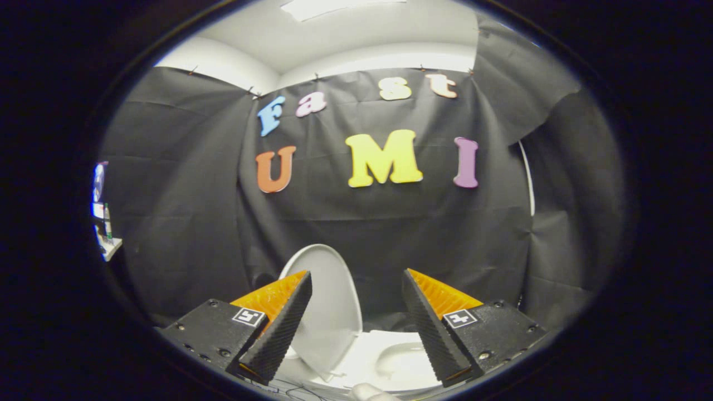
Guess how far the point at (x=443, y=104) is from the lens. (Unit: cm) ~84.7 cm
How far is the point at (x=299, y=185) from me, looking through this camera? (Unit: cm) ~107.7 cm
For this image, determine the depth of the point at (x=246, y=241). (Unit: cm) ~108.2 cm
